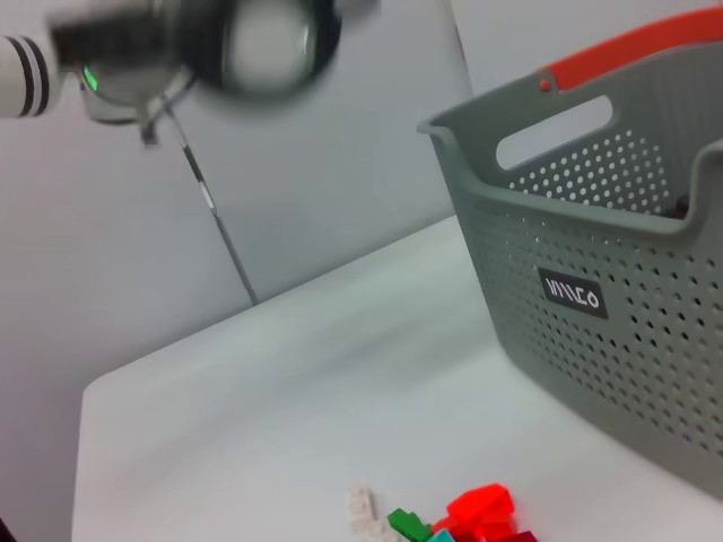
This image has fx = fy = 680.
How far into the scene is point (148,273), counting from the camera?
86.5 centimetres.

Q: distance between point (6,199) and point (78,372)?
23.1 centimetres.

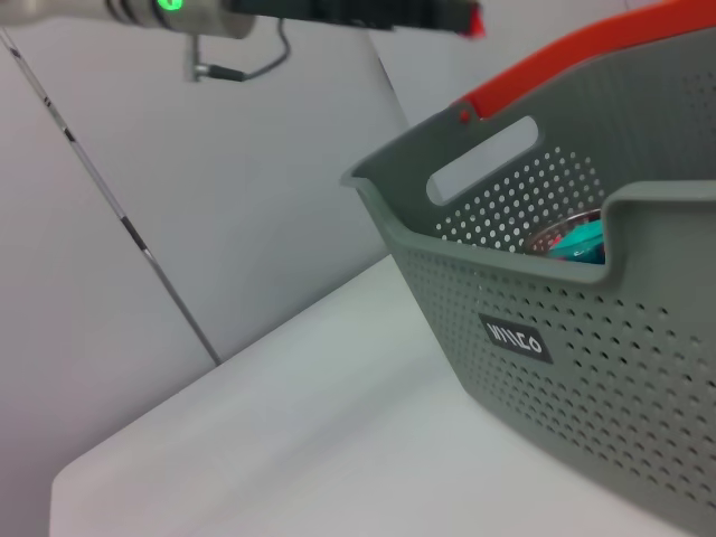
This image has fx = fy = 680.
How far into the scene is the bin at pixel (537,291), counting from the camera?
30.7 centimetres.

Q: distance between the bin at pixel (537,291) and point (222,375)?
58.7 centimetres.

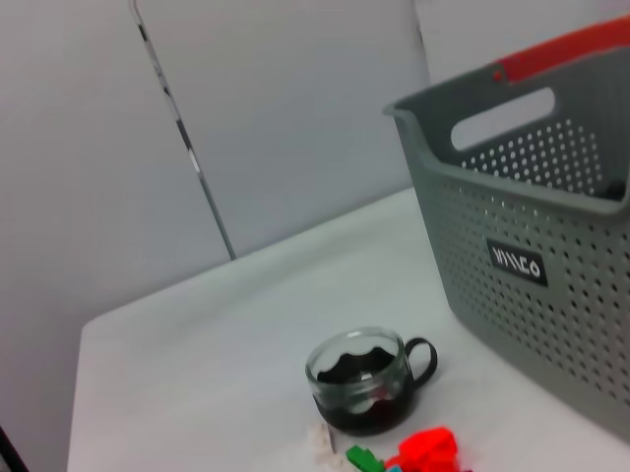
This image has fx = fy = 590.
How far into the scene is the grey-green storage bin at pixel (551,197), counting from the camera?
30.6 centimetres.

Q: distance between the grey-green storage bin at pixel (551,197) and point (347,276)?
40.9 centimetres.

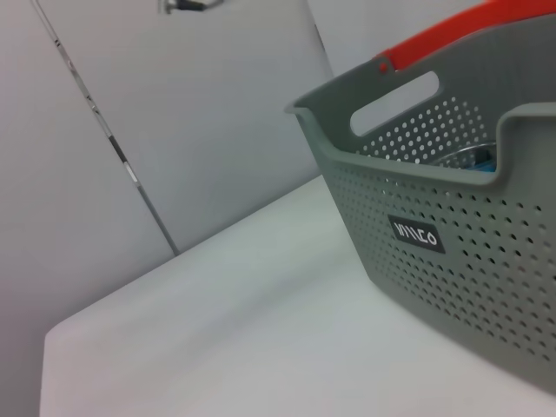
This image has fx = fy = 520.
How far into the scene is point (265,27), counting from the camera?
84.9 centimetres.

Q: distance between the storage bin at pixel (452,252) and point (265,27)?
62.4 centimetres.

